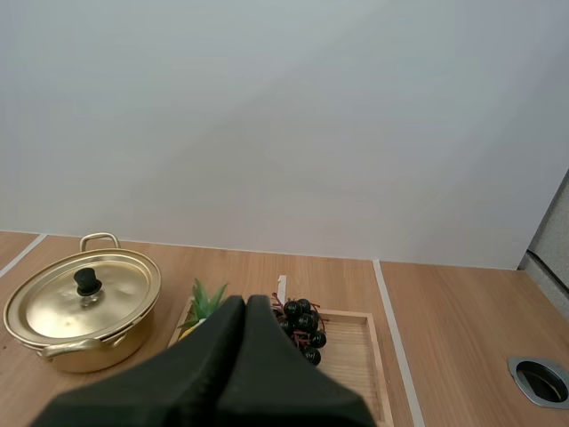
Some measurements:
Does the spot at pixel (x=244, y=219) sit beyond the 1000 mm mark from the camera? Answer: No
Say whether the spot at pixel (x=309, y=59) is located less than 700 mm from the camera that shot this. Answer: Yes
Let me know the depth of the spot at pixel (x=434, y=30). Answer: 427 mm
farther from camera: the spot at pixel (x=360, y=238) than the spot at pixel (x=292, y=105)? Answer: Yes
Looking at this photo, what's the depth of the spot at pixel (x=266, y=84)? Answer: 472 mm
